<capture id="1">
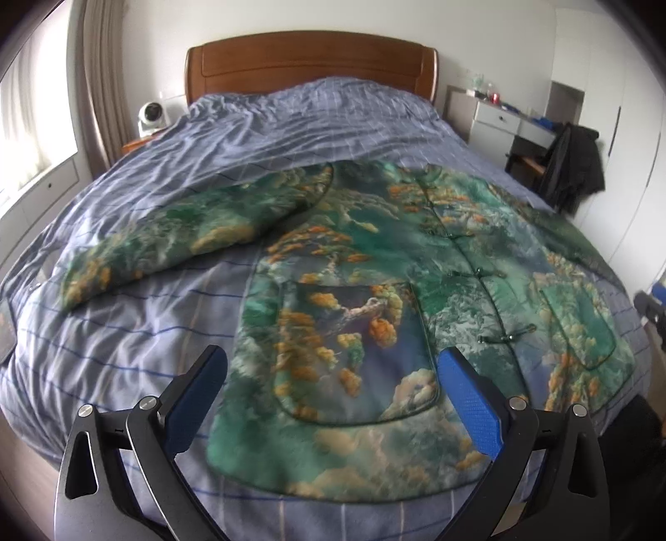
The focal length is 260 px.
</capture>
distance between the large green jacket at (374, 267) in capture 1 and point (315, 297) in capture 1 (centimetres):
8.1
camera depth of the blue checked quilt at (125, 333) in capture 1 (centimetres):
22.3
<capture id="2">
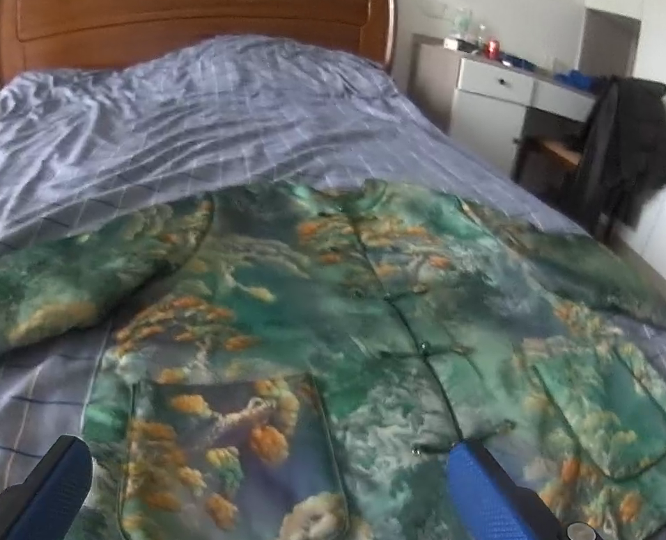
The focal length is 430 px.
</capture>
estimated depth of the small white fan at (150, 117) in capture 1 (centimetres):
131.7
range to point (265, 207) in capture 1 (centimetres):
34.4
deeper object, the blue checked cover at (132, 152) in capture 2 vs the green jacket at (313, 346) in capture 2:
blue checked cover
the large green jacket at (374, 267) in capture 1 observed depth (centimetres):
28.7
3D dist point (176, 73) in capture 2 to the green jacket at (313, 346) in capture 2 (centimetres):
138.0
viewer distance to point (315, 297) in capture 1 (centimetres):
25.0
